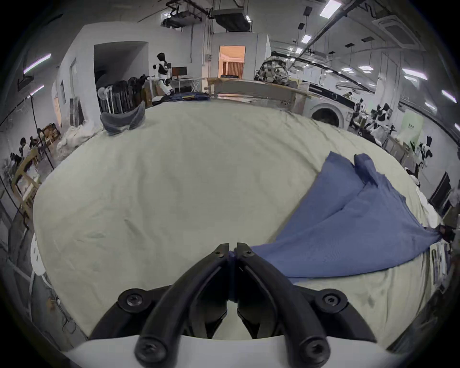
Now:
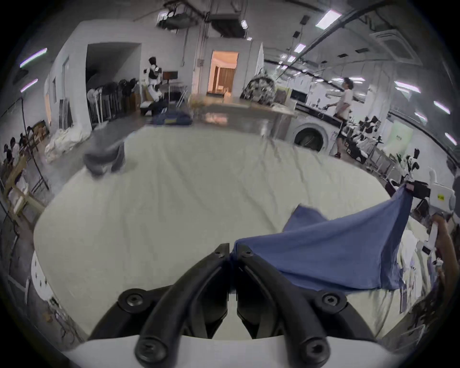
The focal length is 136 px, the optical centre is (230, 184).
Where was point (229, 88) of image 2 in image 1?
hidden
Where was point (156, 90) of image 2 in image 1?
[166, 84]
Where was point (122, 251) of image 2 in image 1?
[132, 187]
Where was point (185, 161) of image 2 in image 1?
[207, 119]
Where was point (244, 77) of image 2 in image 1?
[253, 69]
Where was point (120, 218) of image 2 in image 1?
[136, 159]
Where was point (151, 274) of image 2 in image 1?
[165, 208]
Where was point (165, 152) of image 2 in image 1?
[185, 115]
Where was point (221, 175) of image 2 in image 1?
[246, 128]
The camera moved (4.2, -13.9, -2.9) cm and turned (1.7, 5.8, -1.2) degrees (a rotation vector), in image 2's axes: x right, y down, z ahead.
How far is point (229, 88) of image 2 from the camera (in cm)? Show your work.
In image 1: hidden, so can't triangulate
Depth by eye: about 523.1 cm
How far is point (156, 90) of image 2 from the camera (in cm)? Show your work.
In image 1: (166, 84)
Lens distortion: too large to triangulate
Depth by eye: about 254.3 cm
